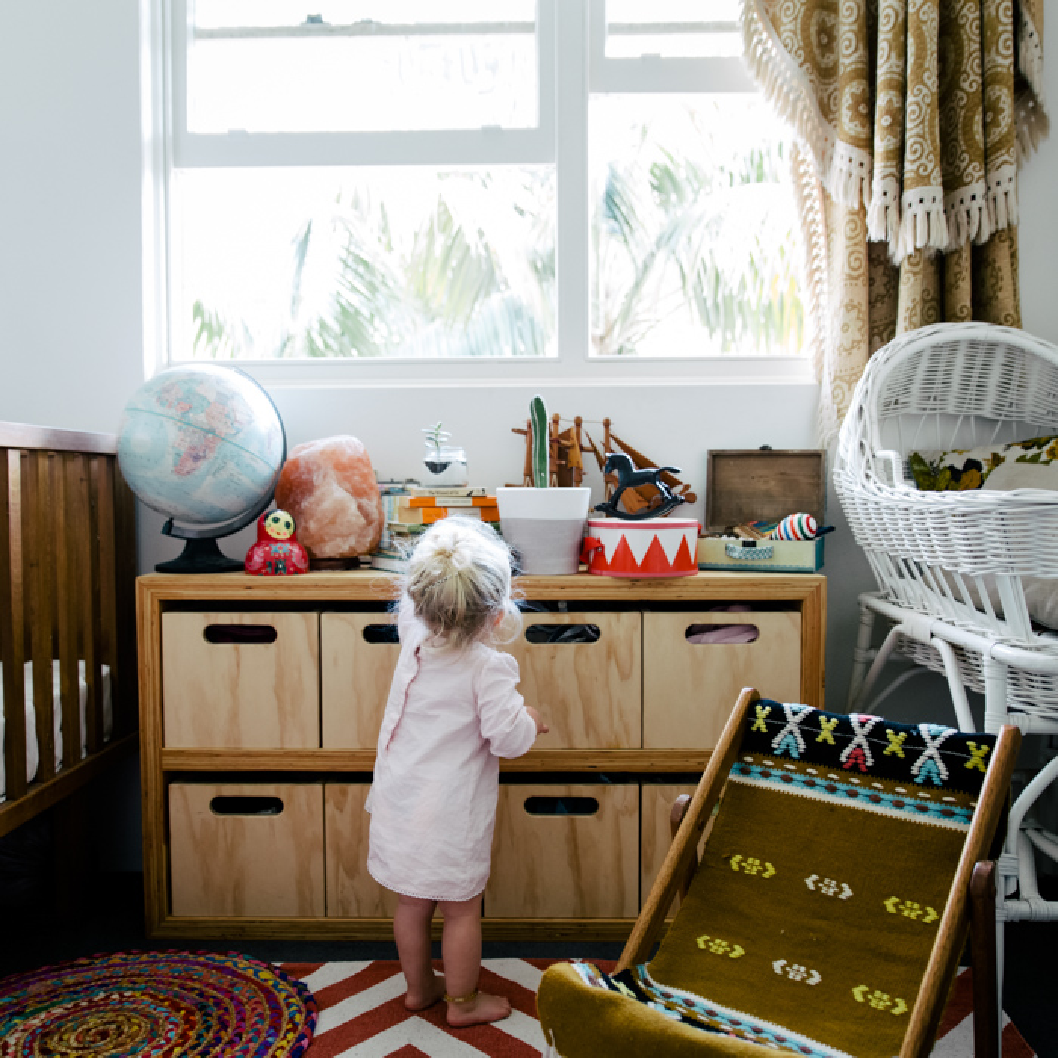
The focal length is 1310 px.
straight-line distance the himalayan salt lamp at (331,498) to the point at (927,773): 110 centimetres
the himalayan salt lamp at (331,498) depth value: 233 centimetres
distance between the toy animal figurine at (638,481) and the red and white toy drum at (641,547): 14 centimetres
